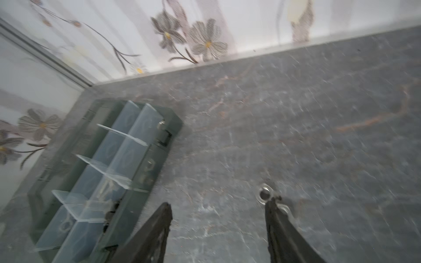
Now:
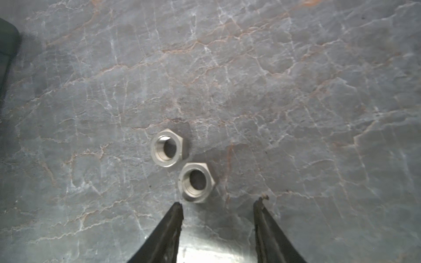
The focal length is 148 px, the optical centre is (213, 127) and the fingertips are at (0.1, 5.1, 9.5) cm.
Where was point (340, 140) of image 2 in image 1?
[369, 206]
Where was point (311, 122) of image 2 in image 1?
[349, 193]
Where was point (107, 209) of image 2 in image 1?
[223, 226]
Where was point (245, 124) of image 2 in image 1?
[308, 188]
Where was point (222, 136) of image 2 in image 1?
[294, 193]
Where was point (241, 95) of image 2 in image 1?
[305, 171]
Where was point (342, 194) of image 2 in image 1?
[376, 241]
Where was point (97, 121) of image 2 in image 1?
[220, 173]
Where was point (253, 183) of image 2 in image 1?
[316, 224]
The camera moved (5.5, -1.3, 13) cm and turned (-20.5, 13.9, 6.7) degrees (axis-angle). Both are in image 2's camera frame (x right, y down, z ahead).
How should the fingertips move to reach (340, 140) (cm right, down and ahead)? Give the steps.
Same point in image 1: (369, 206)
Lens distortion: small
With the camera's turn undone = (369, 206) rotated by (20.5, -13.9, -6.7) degrees = (302, 127)
Shift in x = 302 - 340 = -38 px
Pixels from centre = 302 - 213 = 89 px
Depth = (focal length × move right - pixels from centre × move ahead) / shift = (148 × 5.5 - 89 × 13) / (-38) = (814 - 1157) / (-38) = -343 / (-38) = 9.0 cm
Right of the camera = (x - centre x) × depth / focal length = (340 - 213) × 9.0 / 148 = 7.7 cm
Down from the camera = (y - centre y) × depth / focal length = (140 - 127) × 9.0 / 148 = 0.8 cm
From the fingertips = (right, down, depth) - fingertips = (7.7, 0.8, 9.0) - (0.1, 5.1, 9.5) = (7.6, -4.3, -0.5) cm
Between the fingers? no
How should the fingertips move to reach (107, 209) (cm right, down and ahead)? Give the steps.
Same point in image 1: (223, 226)
Lens distortion: small
With the camera's turn undone = (223, 226) rotated by (20.5, -13.9, -6.7) degrees = (195, 163)
Shift in x = 195 - 107 = 88 px
Pixels from centre = 195 - 213 = -18 px
Depth = (focal length × move right - pixels from centre × move ahead) / shift = (148 × 5.5 - (-18) × 13) / 88 = (814 - (-234)) / 88 = 1048 / 88 = 11.9 cm
Right of the camera ≈ -8.6 cm
Down from the camera ≈ 6.2 cm
From the fingertips = (right, down, depth) - fingertips = (-8.6, 6.2, 11.9) - (0.1, 5.1, 9.5) = (-8.7, 1.1, 2.4) cm
Between the fingers? no
